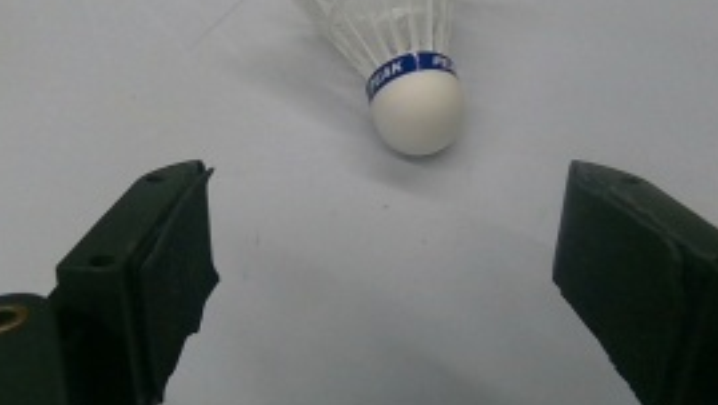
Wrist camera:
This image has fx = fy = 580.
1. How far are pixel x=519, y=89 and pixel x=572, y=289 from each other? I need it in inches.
4.0
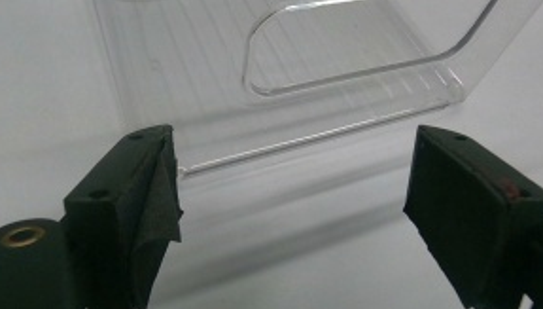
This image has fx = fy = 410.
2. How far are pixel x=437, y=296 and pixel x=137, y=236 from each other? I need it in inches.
4.4
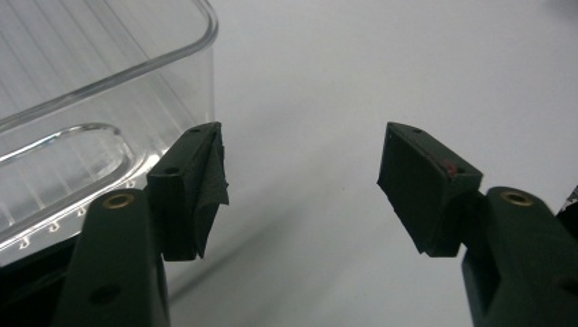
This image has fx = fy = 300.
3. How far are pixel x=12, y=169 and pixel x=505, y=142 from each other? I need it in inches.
10.5
